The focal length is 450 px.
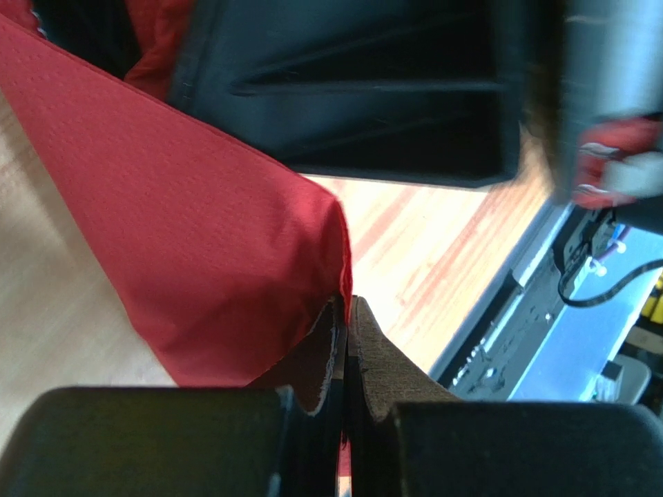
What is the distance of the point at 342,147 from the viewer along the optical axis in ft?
0.311

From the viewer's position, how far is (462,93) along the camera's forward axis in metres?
0.081

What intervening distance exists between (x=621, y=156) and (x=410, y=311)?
180 millimetres

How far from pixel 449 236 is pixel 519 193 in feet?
0.246

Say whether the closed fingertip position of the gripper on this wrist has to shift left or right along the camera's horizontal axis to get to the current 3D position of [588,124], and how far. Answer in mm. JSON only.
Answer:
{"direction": "right", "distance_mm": 28}

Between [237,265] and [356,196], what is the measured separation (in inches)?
2.93

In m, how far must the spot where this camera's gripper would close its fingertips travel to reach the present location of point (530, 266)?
0.235

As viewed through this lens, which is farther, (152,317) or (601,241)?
(601,241)

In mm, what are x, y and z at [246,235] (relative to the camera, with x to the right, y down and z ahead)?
(-20, -3, 108)

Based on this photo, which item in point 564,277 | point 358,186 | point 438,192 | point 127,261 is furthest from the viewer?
point 564,277

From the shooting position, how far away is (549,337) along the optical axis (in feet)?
1.378

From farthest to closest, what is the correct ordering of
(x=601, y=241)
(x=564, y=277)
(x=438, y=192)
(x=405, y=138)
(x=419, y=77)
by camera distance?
1. (x=601, y=241)
2. (x=564, y=277)
3. (x=438, y=192)
4. (x=405, y=138)
5. (x=419, y=77)

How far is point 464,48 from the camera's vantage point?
2.66 inches

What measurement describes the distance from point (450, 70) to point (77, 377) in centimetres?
12.1

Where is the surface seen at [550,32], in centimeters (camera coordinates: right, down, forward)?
(2.6, -2.5, 5.1)

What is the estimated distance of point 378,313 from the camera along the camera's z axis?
21.5cm

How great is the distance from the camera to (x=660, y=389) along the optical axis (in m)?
3.614

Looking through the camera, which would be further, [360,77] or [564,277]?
[564,277]

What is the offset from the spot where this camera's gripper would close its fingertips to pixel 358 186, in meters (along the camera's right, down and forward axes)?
(0.005, -0.044, 0.025)

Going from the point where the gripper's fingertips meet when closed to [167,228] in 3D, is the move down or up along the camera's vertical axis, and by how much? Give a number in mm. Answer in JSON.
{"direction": "up", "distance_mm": 25}

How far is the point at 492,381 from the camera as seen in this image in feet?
1.135

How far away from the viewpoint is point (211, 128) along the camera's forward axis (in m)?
0.091

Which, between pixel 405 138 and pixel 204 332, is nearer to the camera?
pixel 405 138

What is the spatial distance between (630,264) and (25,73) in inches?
22.97

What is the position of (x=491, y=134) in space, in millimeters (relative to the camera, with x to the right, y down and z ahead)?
(29, -21, 79)

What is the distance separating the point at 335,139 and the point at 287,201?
0.019 m

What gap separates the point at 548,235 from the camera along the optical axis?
336 millimetres
